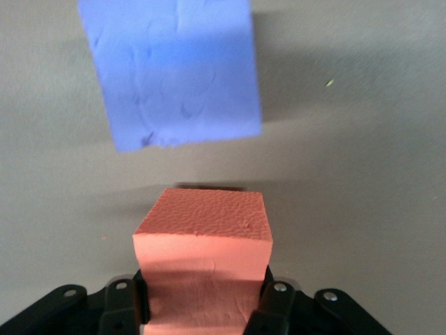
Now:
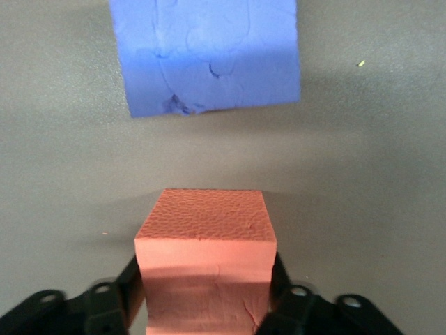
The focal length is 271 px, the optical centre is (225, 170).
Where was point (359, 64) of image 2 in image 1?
[327, 84]
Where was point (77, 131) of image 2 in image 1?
[73, 148]
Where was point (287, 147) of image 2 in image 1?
[264, 158]
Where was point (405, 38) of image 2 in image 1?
[368, 59]
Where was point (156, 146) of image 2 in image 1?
[145, 160]
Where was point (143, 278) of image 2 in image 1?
moved
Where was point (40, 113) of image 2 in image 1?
[39, 133]
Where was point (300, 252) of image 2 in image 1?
[279, 250]
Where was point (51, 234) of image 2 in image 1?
[54, 238]
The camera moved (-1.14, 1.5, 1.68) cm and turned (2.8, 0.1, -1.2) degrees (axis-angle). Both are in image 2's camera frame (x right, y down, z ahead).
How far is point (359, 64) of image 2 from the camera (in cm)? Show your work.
Match in image 1: (327, 84)
Lens distortion: small
With the camera's turn undone = (327, 84) rotated by (-2.8, -0.1, 1.2) degrees = (327, 101)
Disparity in y = 101 - 64 = 37 px
Pixels from centre = 101 - 170 = -69 px
Depth = (focal length × move down - pixels from centre × move ahead) / disparity = (271 × 1.5 - (-69) × 1.68) / 37 = (406.5 - (-115.92)) / 37 = 522.42 / 37 = 14.1 cm
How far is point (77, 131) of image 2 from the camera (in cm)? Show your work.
Match in image 1: (73, 148)
Lens distortion: small
With the camera's turn undone = (73, 148) rotated by (-2.8, -0.1, 1.2) degrees = (73, 158)
Disparity in y = 158 - 131 = 27 px
Pixels from centre = 158 - 170 = -12 px
Depth = (focal length × move down - pixels from centre × move ahead) / disparity = (271 × 1.5 - (-12) × 1.68) / 27 = (406.5 - (-20.16)) / 27 = 426.66 / 27 = 15.8 cm
